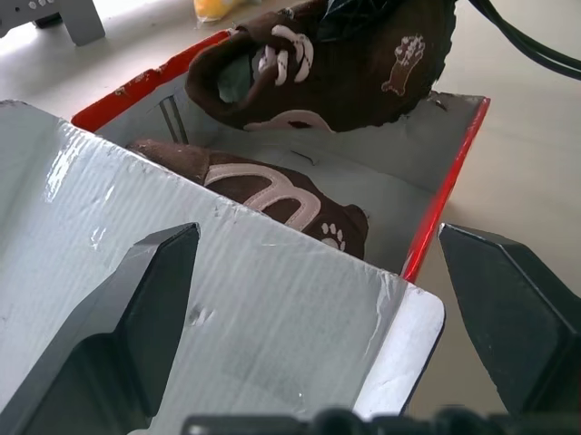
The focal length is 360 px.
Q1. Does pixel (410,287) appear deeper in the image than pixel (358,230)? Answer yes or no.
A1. No.

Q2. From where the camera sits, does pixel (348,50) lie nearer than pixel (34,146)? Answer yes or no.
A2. No.

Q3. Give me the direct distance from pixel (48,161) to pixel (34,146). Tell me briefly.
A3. ~1.1 centimetres

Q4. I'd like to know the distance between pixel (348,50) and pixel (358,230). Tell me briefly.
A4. About 9.8 centimetres apart.

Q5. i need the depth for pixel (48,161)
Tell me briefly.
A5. 15.7 centimetres from the camera.

